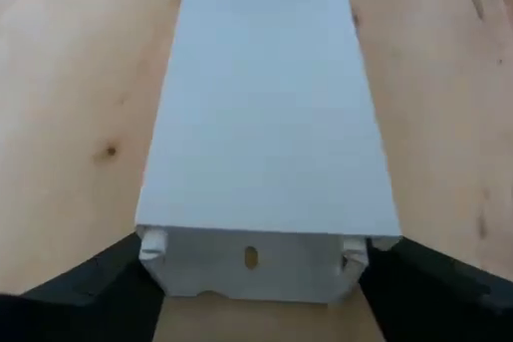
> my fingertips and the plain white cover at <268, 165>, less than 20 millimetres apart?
no
